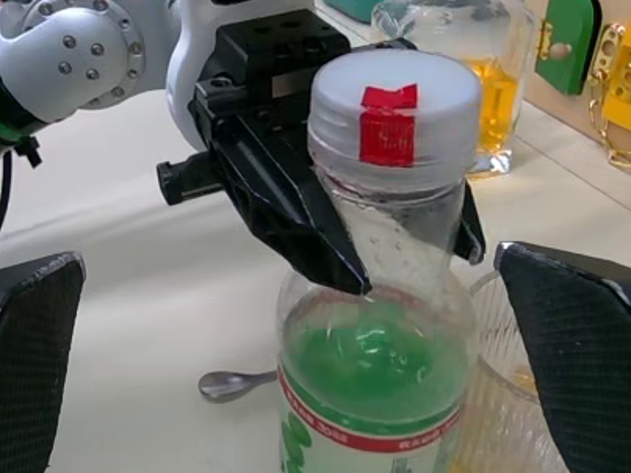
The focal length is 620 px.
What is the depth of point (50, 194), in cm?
45.3
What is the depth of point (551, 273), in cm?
8.7
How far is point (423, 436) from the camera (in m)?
0.173
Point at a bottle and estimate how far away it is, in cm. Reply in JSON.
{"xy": [374, 365], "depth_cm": 16.4}
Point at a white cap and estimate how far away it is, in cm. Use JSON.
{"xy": [395, 115], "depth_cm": 12.3}
